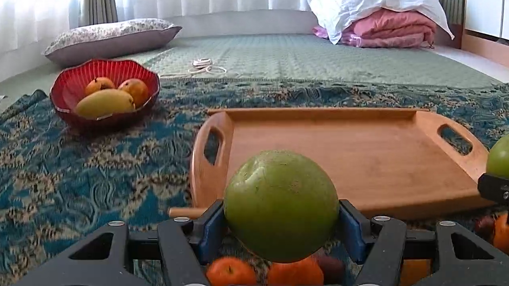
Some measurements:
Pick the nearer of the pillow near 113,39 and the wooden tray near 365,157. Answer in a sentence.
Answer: I'd say the wooden tray.
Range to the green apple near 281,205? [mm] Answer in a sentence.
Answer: It's 120 mm away.
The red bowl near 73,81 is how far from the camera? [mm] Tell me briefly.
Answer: 479 mm or so.
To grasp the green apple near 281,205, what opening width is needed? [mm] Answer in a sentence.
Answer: It's about 50 mm across.
